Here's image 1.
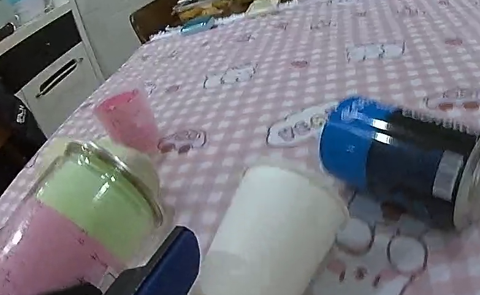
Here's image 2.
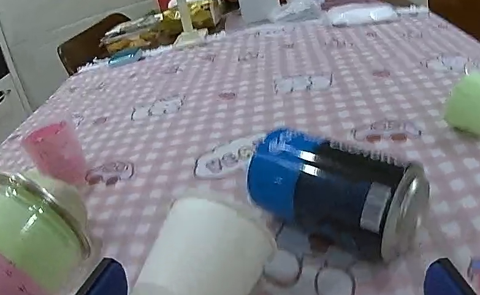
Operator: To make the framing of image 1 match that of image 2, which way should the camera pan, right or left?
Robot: right
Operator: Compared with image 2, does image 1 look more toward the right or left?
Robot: left
